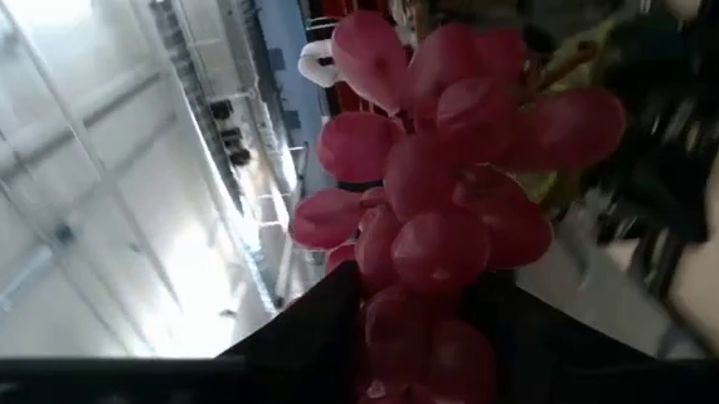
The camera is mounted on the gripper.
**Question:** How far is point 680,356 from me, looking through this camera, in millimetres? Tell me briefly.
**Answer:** The camera is separated from point 680,356 by 635 millimetres.

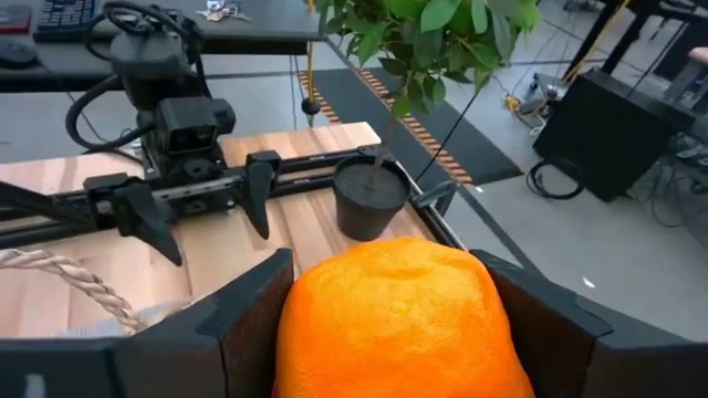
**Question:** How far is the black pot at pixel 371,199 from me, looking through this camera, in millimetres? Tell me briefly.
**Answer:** The camera is separated from the black pot at pixel 371,199 by 527 millimetres.

